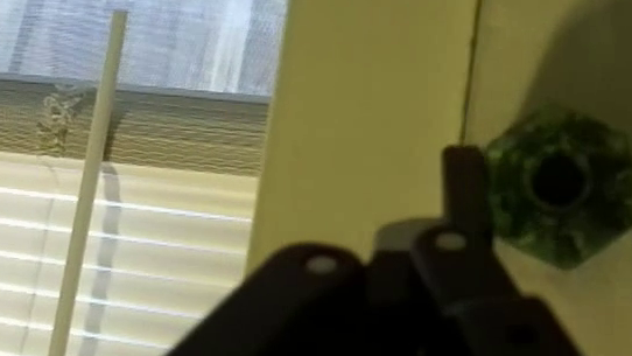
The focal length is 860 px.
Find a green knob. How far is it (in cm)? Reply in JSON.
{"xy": [562, 166], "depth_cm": 15.1}
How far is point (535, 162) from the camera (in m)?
0.151
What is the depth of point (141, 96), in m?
0.556
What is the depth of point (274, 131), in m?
0.195
